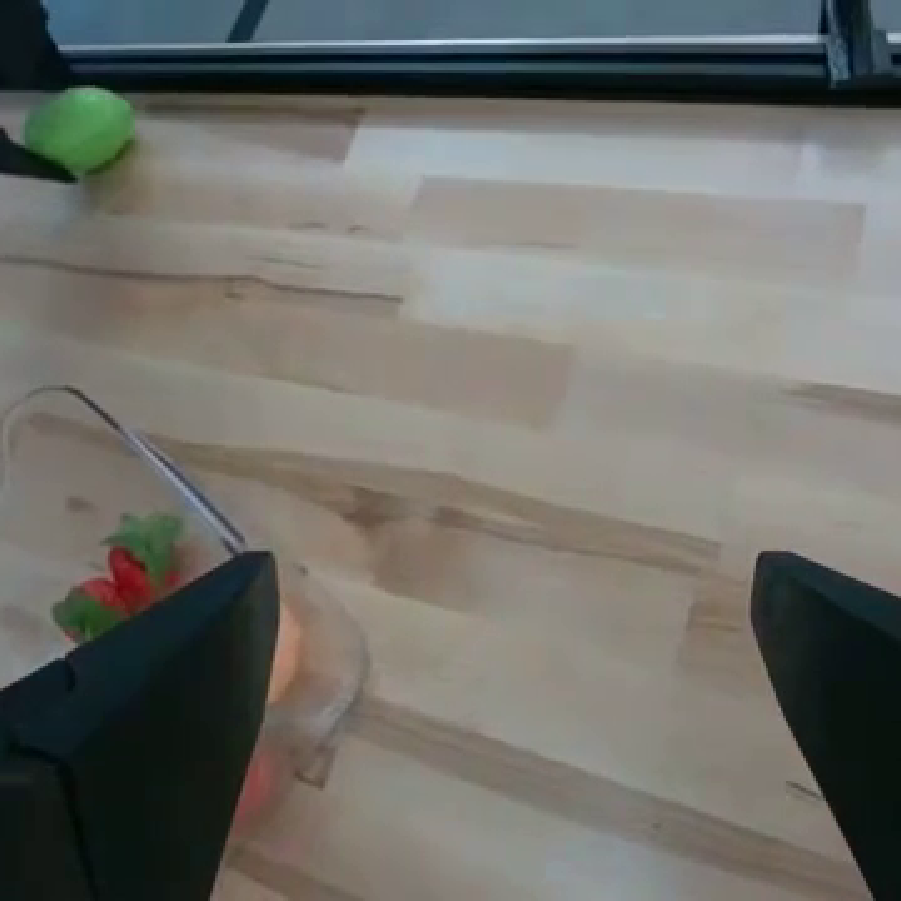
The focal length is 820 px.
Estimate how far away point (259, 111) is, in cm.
50.8
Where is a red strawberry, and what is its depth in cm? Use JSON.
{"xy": [133, 586], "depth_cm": 38.0}
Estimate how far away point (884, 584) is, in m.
0.304
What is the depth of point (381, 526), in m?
0.380
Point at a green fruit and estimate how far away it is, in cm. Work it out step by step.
Pixel: (78, 126)
Edge pixels: (61, 163), (101, 88)
Apparent size = √((101 - 61)² + (163 - 88)²) = 85 px
Real size ≈ 5.3 cm
Depth = focal length · real size / apparent size = 820 · 5.3 / 85 = 51.1 cm
